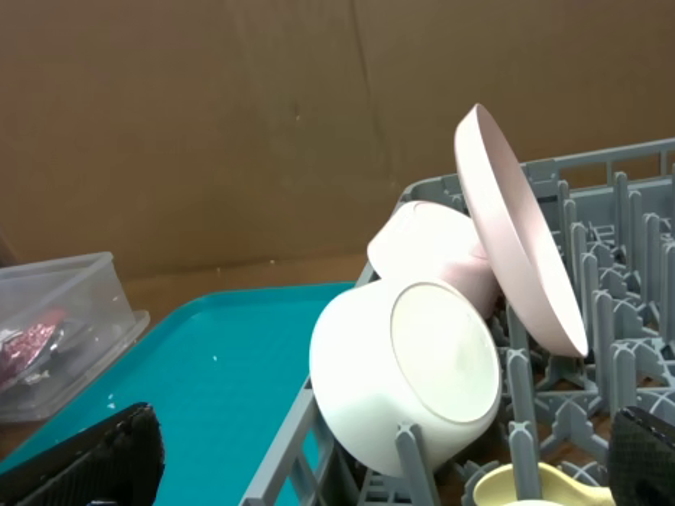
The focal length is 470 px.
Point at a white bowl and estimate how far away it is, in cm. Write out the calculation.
Pixel: (405, 362)
Opposite edges: (381, 281), (429, 465)
Apparent span = sqrt((429 - 381)^2 + (465 - 281)^2) = 190 px
True span: about 9.9 cm
Distance = focal length * true span / apparent span = 470 * 9.9 / 190 = 24.5 cm
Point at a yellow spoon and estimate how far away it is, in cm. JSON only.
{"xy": [584, 498], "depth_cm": 22.9}
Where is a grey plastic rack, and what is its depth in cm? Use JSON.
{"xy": [665, 260], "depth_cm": 31.7}
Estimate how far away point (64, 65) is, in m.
0.642
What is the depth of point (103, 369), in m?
0.530
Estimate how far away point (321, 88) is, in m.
0.573
